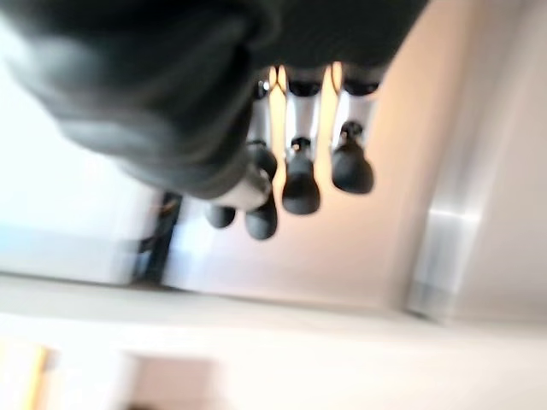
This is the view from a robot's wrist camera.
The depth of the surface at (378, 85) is 117 mm.
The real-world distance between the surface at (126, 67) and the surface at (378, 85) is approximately 111 mm.
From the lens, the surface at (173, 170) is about 61 mm away.
